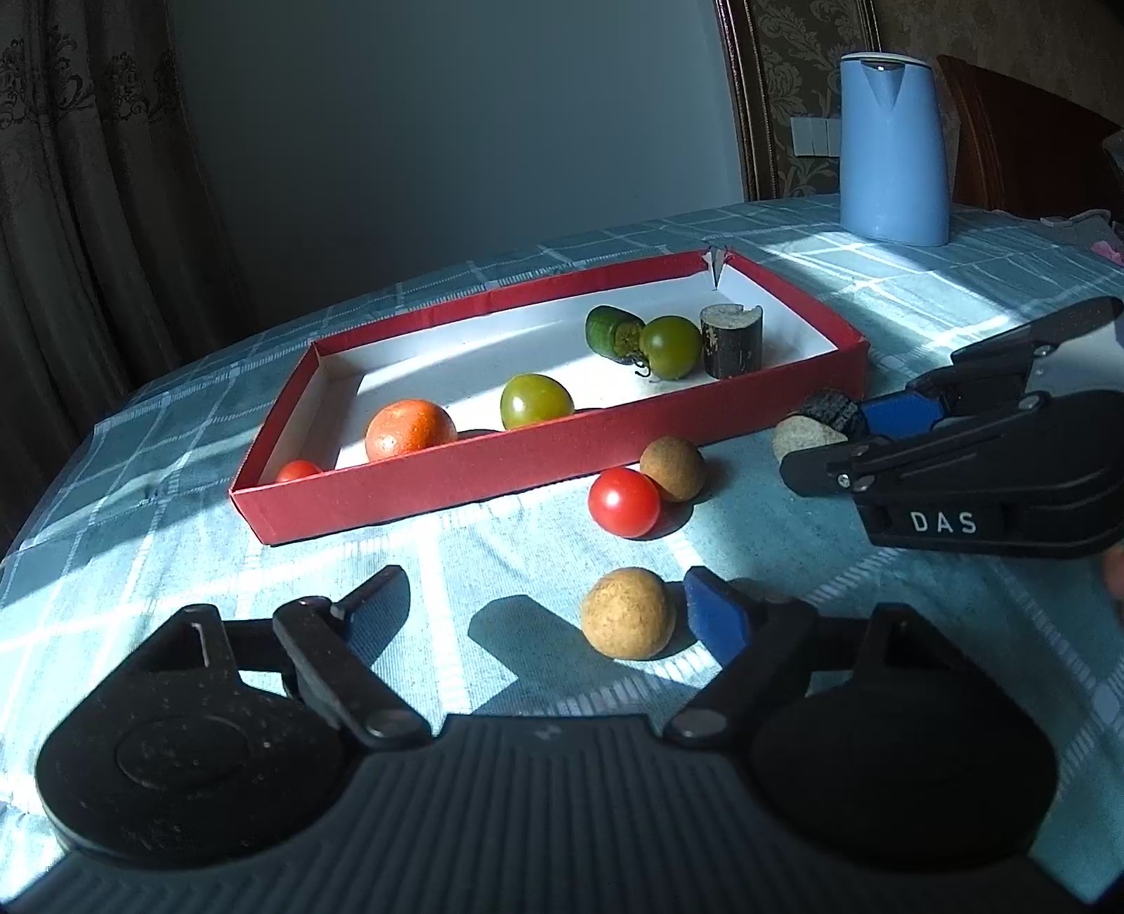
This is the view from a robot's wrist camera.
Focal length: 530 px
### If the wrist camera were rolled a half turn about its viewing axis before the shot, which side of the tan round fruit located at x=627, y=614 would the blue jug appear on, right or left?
left

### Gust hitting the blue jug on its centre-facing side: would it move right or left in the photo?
right

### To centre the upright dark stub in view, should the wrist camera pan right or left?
right

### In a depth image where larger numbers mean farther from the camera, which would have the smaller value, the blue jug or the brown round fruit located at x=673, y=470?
the brown round fruit

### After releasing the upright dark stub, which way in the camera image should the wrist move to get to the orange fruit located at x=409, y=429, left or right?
left

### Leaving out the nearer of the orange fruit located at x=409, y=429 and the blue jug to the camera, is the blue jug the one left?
yes

